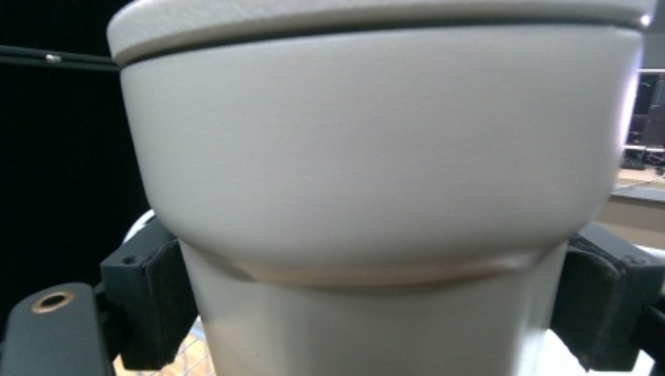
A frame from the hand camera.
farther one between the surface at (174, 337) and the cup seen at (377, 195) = surface at (174, 337)
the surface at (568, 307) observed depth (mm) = 75
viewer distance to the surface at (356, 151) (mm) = 42
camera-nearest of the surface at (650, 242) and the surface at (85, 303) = surface at (85, 303)
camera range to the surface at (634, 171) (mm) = 1435
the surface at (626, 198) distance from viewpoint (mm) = 1295
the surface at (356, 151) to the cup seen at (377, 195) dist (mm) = 6
